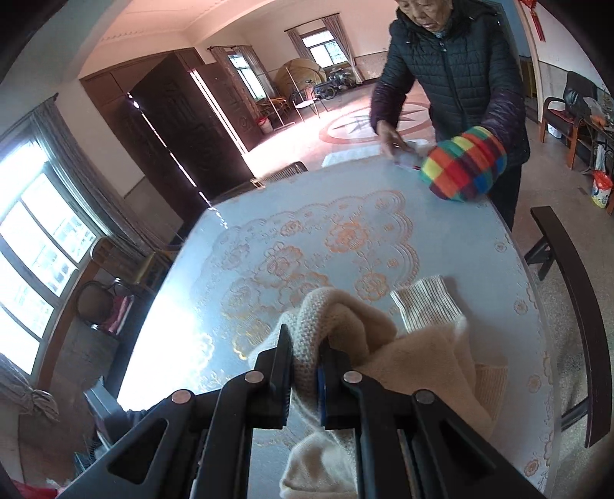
Q: distance from the spot at pixel [222, 308] to the spot at pixel [195, 164]? (in millimeters) Roughly is fine. Spell it out.
A: Three thousand two hundred eighty-five millimetres.
Q: Compute the depth of the spot at pixel [222, 308] in camera coordinates. (in millimeters) Roughly is fine. Spell it out.
A: Four hundred eighty-three millimetres.
Q: Which one is more distant from the lens: the spot at pixel [146, 127] or the spot at pixel [223, 268]?
A: The spot at pixel [146, 127].
Q: Which one is closer up, the spot at pixel [195, 164] or the spot at pixel [416, 406]?
A: The spot at pixel [416, 406].
